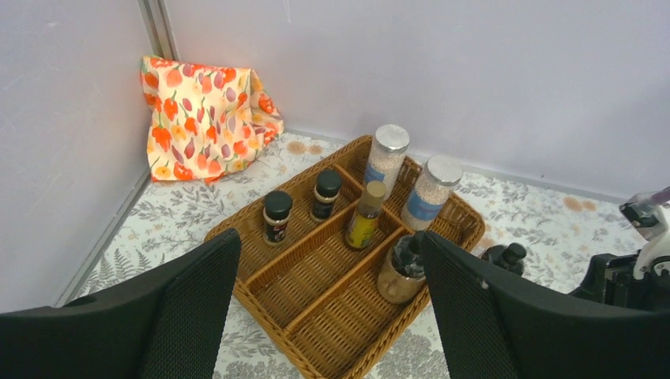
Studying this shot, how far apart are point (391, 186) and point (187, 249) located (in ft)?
1.20

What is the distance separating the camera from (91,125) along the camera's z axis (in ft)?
1.65

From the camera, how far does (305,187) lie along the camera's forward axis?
2.024ft

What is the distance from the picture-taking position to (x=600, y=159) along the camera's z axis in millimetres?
712

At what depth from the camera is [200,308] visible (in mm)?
103

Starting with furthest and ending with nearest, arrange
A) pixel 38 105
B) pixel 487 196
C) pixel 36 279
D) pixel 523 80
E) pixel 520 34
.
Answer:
pixel 487 196 → pixel 523 80 → pixel 520 34 → pixel 36 279 → pixel 38 105

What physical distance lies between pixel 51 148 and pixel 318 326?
0.43 meters

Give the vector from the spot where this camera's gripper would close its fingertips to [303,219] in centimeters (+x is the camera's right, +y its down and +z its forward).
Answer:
(-5.7, 2.9, 45.9)

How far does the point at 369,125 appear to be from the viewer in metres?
0.73

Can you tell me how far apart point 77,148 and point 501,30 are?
2.190ft

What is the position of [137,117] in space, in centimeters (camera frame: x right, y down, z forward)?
(-36.2, -13.8, 61.1)

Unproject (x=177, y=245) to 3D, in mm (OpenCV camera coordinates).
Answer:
(-260, 86, 552)

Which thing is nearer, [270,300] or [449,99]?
[270,300]

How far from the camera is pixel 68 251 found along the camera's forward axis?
50.2 cm

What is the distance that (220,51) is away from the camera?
64.0cm

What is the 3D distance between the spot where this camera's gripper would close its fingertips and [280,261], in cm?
37.4

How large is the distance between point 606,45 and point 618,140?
23.1 centimetres

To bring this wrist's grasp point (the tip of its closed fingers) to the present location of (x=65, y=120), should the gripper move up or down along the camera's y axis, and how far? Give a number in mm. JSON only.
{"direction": "up", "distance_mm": 117}

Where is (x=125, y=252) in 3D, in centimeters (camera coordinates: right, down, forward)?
(-33.4, 9.3, 53.2)

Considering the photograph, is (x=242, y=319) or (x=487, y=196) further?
(x=487, y=196)

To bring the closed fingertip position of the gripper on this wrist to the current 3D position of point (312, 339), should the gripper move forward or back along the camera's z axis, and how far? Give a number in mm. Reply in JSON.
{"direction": "forward", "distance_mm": 334}

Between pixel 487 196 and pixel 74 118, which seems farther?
pixel 487 196

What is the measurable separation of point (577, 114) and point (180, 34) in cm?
75.8

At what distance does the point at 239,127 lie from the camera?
2.167 ft

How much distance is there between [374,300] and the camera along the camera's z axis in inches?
21.06

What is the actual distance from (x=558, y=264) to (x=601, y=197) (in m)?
0.26

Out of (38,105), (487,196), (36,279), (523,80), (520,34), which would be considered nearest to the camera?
(38,105)
